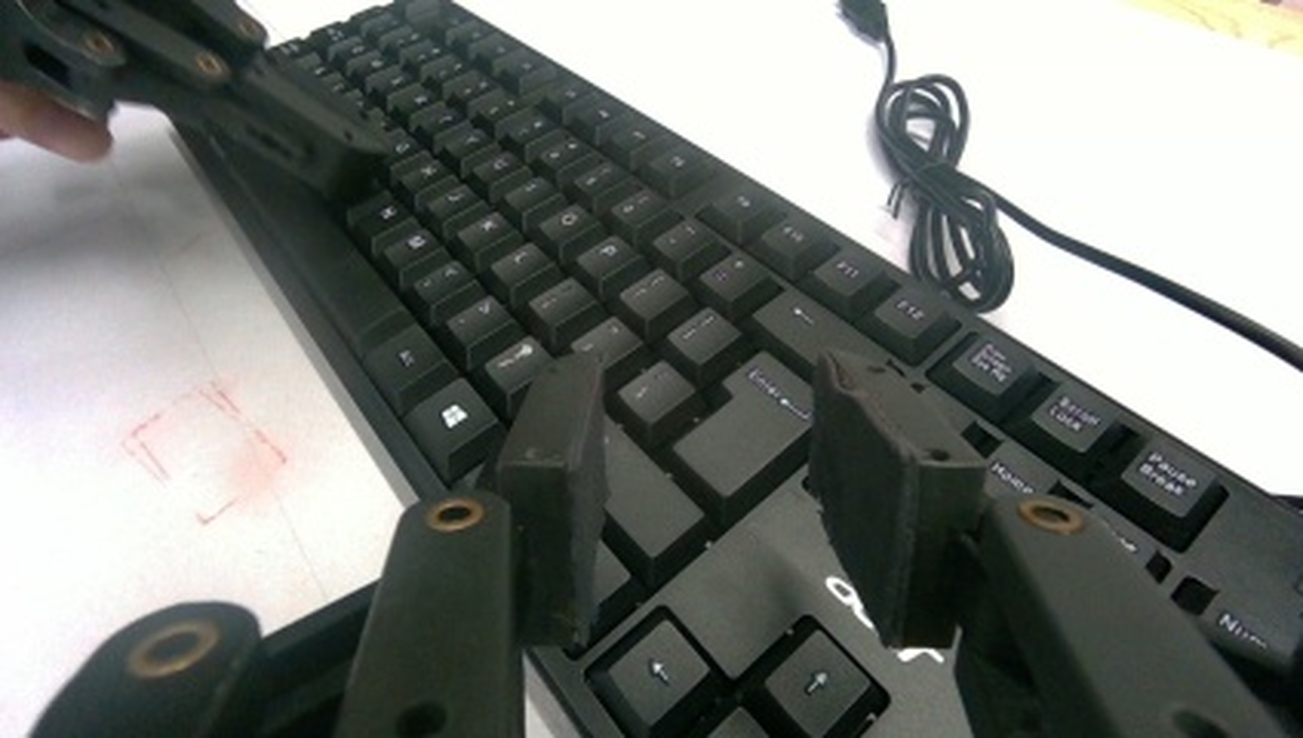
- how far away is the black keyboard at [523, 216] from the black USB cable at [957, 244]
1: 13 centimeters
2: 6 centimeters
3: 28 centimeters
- 1
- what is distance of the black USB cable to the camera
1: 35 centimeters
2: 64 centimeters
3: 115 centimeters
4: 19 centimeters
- 4
